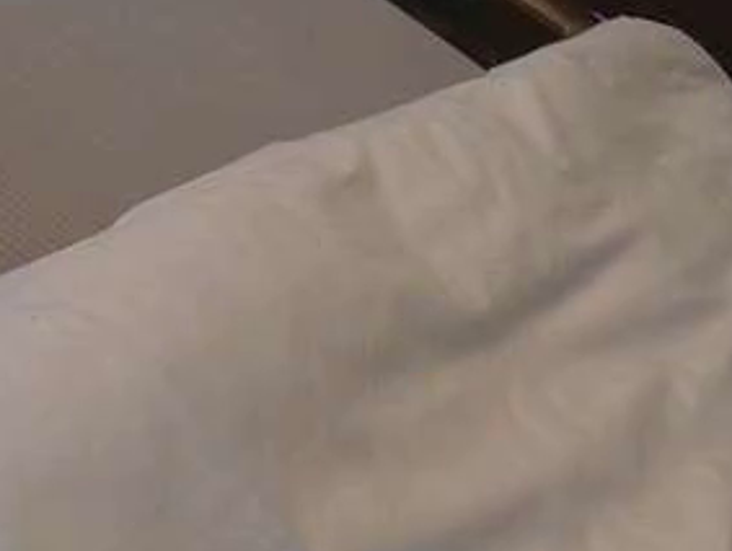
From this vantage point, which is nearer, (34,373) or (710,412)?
(34,373)

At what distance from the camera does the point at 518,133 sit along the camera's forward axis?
726mm

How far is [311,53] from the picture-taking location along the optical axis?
4.111ft

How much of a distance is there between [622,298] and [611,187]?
0.162 m

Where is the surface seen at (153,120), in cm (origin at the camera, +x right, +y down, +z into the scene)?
(-18.5, -13.5, 91.5)

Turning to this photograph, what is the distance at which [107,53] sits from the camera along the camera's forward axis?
979mm

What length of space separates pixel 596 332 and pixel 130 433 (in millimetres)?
363

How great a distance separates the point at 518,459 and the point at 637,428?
0.115 metres

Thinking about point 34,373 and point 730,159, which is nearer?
point 34,373

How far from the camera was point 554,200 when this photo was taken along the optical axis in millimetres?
662

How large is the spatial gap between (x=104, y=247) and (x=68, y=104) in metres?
0.540

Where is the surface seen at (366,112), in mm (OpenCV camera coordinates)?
(1, -183, 1185)

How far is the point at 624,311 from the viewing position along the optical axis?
0.625 meters

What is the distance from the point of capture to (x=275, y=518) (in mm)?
309

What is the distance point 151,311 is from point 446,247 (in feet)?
0.764

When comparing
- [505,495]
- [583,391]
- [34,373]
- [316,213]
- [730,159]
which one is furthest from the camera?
[730,159]

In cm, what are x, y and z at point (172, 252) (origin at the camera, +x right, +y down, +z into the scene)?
(-6.8, -0.8, 36.3)

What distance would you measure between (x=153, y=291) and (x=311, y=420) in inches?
2.72

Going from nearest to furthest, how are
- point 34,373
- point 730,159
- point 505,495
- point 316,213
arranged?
point 34,373 → point 505,495 → point 316,213 → point 730,159

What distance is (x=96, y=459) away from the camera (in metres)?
0.271

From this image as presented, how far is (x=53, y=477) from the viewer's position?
0.259 m

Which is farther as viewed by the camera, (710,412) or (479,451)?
(710,412)

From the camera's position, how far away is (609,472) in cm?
47.0
